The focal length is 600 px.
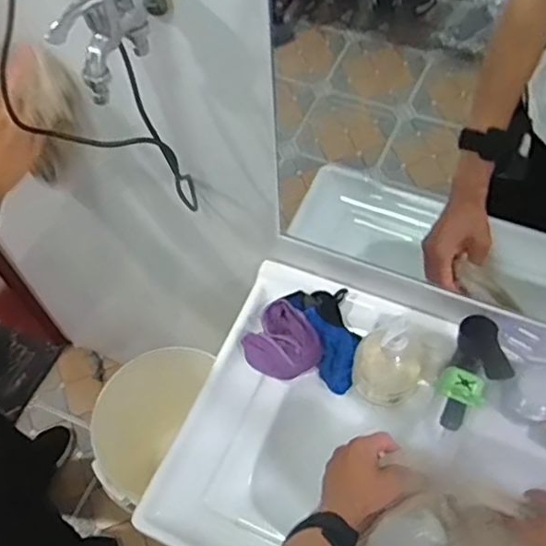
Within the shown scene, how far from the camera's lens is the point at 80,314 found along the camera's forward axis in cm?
155.8

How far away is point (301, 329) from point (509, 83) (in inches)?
14.78

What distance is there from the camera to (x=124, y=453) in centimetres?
110.1

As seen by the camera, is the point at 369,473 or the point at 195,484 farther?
the point at 195,484

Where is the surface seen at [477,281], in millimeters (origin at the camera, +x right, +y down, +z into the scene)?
(247, 14, 746)

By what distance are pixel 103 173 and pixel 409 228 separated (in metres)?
0.450

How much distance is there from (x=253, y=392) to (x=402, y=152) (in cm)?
151.3

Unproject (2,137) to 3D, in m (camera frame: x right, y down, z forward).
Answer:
(-0.312, -0.152, 0.705)

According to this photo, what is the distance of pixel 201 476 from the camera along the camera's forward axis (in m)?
0.715

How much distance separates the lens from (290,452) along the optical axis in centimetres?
77.9

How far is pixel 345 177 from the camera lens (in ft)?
3.133

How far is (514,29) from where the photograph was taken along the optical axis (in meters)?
0.720

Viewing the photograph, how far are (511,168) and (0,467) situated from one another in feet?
3.546

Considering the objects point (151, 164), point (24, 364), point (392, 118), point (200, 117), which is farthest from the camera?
point (392, 118)

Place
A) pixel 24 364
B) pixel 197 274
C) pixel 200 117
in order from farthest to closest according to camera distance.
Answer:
pixel 24 364 > pixel 197 274 > pixel 200 117

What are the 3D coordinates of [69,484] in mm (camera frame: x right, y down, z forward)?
(-524, 545, 1472)

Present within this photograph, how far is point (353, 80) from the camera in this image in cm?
238.8

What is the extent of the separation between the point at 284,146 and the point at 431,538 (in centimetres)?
134.4

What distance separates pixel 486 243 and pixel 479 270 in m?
0.033

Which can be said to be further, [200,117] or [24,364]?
[24,364]

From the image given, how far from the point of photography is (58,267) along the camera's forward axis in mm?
1428

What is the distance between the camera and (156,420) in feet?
3.692
